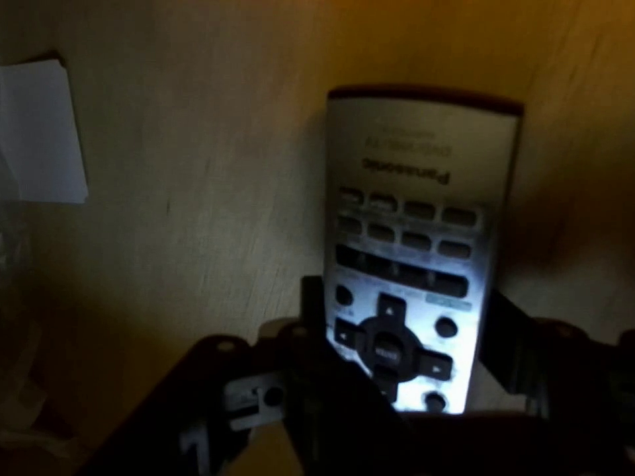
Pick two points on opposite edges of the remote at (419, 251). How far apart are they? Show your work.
Real span ≈ 4.7 cm
Edge pixels: (324, 235), (495, 264)
Span in the image = √((495 − 324)² + (264 − 235)²) = 173 px
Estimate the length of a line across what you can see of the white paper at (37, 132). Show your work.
Real span ≈ 5.9 cm
Edge pixels: (24, 63), (50, 201)
Span in the image = √((50 − 24)² + (201 − 63)²) = 140 px
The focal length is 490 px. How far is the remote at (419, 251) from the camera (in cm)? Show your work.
Distance from the camera = focal length × real span ÷ span in the image = 490 × 4.7 ÷ 173 = 13.3 cm
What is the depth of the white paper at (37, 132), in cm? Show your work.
Distance from the camera = focal length × real span ÷ span in the image = 490 × 5.9 ÷ 140 = 20.6 cm
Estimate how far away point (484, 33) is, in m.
0.14
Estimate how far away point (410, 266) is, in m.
0.13
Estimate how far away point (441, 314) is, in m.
0.13
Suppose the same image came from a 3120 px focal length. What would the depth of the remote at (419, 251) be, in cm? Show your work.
Distance from the camera = focal length × real span ÷ span in the image = 3120 × 4.7 ÷ 173 = 84.8 cm
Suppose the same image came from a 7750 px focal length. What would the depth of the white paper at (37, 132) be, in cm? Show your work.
Distance from the camera = focal length × real span ÷ span in the image = 7750 × 5.9 ÷ 140 = 326.6 cm
